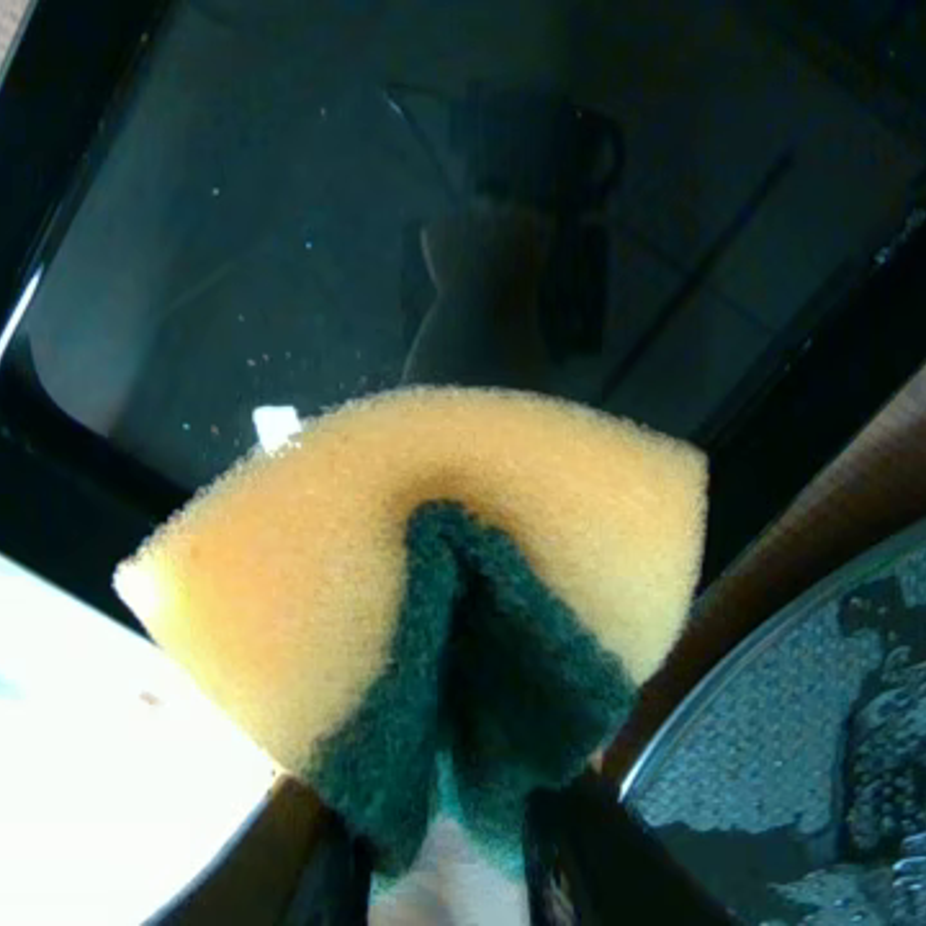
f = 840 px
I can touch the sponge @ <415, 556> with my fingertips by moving 0.00 metres left, 0.03 metres up and 0.01 metres back.
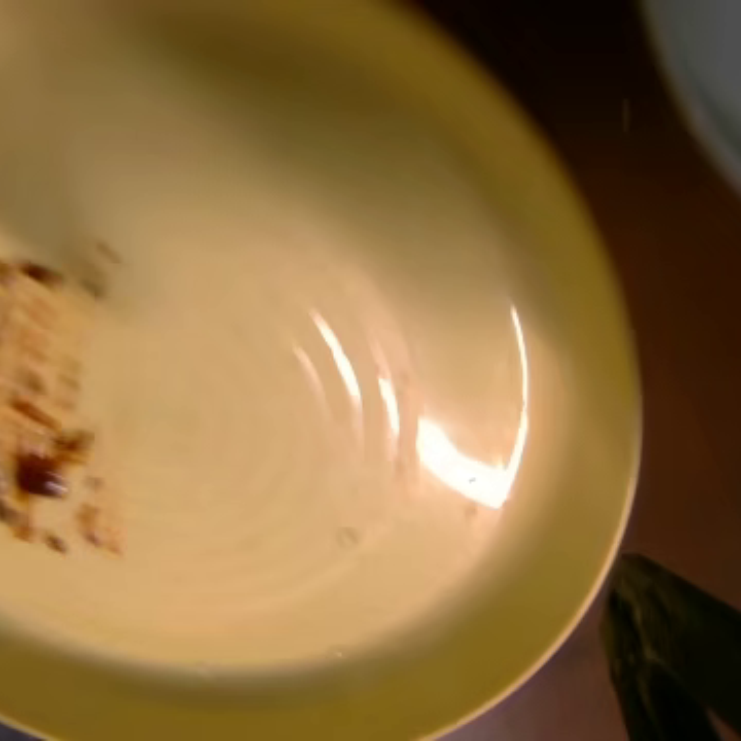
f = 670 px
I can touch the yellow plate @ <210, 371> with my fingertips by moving 0.02 metres left, 0.01 metres up and 0.06 metres forward.
